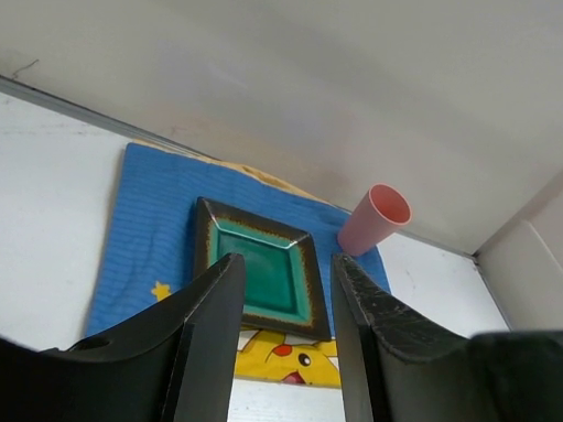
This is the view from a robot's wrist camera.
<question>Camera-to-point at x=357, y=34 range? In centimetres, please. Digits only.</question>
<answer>66.7</answer>
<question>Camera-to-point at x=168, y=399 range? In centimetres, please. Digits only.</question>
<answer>6.8</answer>
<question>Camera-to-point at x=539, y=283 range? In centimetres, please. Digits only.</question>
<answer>93.2</answer>
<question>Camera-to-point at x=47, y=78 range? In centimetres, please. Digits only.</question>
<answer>66.7</answer>
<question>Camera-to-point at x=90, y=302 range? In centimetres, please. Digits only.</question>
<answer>48.0</answer>
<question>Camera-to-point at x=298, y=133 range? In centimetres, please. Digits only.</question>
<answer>78.3</answer>
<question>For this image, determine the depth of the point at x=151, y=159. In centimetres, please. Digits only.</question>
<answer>66.5</answer>
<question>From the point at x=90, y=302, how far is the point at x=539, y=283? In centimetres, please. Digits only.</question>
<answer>90.9</answer>
